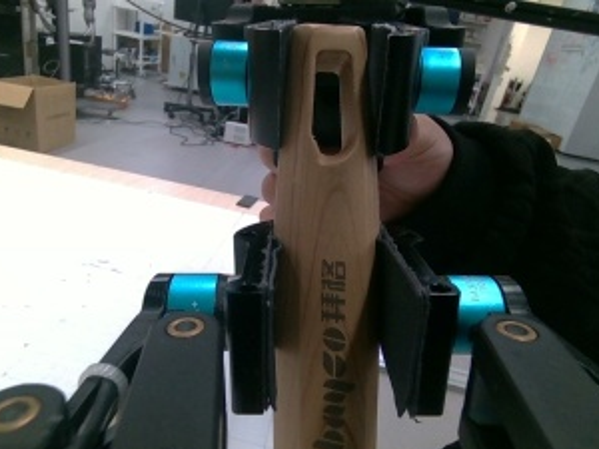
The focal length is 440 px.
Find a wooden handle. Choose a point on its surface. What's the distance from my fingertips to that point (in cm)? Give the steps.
Where the fingertips would meet: pixel (318, 267), depth: about 11.4 cm
Wooden handle: pixel (326, 184), depth: about 8.1 cm
Forward = object depth - fingertip depth = 8.1 - 11.4 = -3.3 cm
Right of the fingertips: about -0.1 cm
Down from the fingertips: about -1.8 cm
Straight-line distance = sqrt(forward^2 + right^2 + down^2) = sqrt((-3.3)^2 + (-0.1)^2 + (-1.8)^2) = 3.8 cm
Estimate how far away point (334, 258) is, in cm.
8.1
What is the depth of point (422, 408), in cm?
7.3
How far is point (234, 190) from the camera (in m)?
2.406
